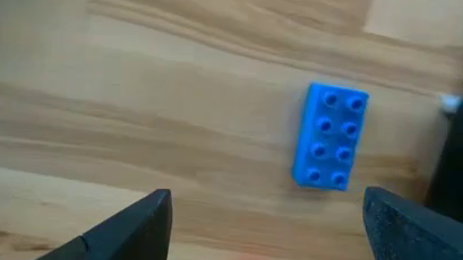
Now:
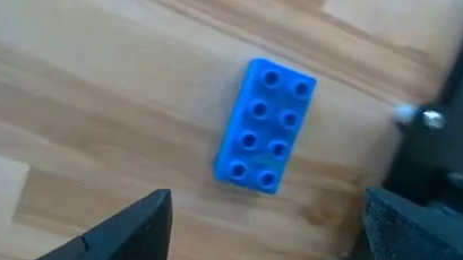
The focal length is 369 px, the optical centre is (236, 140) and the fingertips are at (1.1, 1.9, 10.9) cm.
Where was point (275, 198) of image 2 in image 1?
[347, 192]
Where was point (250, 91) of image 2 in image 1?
[315, 112]
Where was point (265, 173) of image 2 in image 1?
[336, 175]
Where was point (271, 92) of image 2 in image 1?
[332, 110]
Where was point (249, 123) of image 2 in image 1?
[318, 138]
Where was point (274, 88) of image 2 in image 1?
[334, 107]
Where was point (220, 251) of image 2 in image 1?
[306, 240]
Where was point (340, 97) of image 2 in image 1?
[391, 100]
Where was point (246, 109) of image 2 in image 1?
[313, 127]
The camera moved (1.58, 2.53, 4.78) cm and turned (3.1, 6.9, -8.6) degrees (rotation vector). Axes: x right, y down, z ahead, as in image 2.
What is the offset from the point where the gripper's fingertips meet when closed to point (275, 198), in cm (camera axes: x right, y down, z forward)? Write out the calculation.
Same point in image 1: (347, 192)
Lens distortion: small
Corrected for the turn = (347, 192) rotated by (-3.1, -6.9, 8.6) degrees = (291, 223)
Parallax in y = 223 − 198 = 25 px
Pixels from centre = 223 − 140 = 83 px
Depth = (focal length × move down − pixels from centre × move ahead) ÷ parallax = (369 × 2.53 − 83 × 4.78) ÷ 25 = (933.57 − 396.74) ÷ 25 = 536.83 ÷ 25 = 21.5 cm
Right of the camera = (x − centre x) × depth ÷ focal length = (275 − 236) × 21.5 ÷ 369 = 2.3 cm
Down from the camera = (y − centre y) × depth ÷ focal length = (198 − 140) × 21.5 ÷ 369 = 3.4 cm
From the fingertips = (right, down, depth) − fingertips = (2.3, 3.4, 21.5) − (1.1, 1.9, 10.9) = (1.2, 1.5, 10.6) cm
Would the fingertips close on that exact spot? no
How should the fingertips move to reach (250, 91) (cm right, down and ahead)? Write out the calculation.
Same point in image 1: (315, 112)
Lens distortion: small
Corrected for the turn = (315, 112) rotated by (-3.1, -6.9, 8.6) degrees = (271, 141)
Parallax in y = 141 − 91 = 50 px
Pixels from centre = 141 − 140 = 1 px
Depth = (focal length × move down − pixels from centre × move ahead) ÷ parallax = (369 × 2.53 − 1 × 4.78) ÷ 50 = (933.57 − 4.78) ÷ 50 = 928.79 ÷ 50 = 18.6 cm
Right of the camera = (x − centre x) × depth ÷ focal length = (250 − 236) × 18.6 ÷ 369 = 0.7 cm
Down from the camera = (y − centre y) × depth ÷ focal length = (91 − 140) × 18.6 ÷ 369 = -2.5 cm
From the fingertips = (right, down, depth) − fingertips = (0.7, -2.5, 18.6) − (1.1, 1.9, 10.9) = (-0.4, -4.4, 7.7) cm
Would the fingertips close on that exact spot? no
